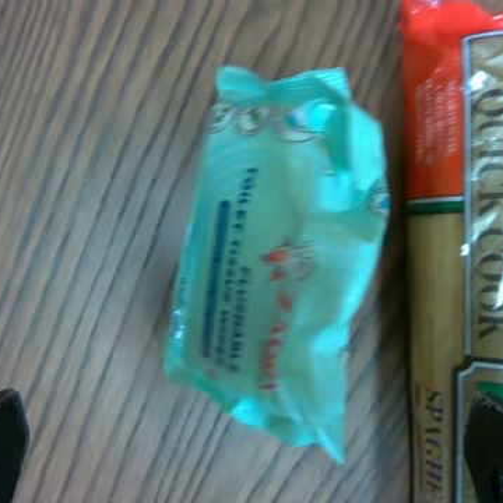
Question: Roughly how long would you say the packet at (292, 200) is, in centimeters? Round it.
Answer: approx. 11 cm

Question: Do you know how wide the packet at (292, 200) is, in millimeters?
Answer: approx. 58 mm

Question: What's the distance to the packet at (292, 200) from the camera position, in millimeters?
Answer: approx. 126 mm

